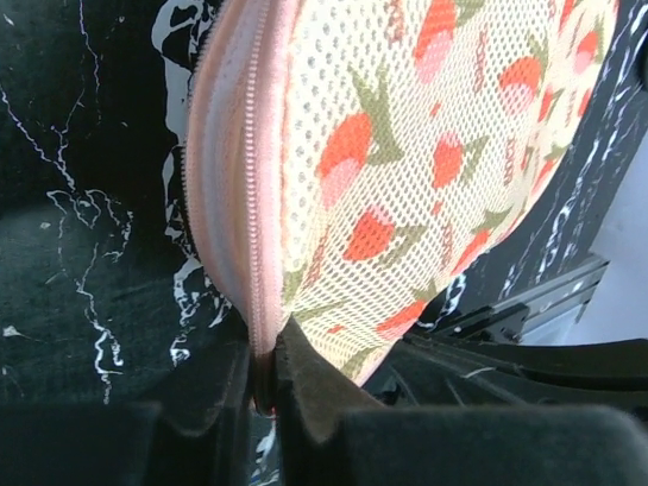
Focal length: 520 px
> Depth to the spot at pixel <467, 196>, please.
18.3 cm.
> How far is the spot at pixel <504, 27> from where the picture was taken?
16.0 cm.
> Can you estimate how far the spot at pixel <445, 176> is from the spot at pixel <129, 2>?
11.4 cm.
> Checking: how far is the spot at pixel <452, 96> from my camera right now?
15.3 cm.
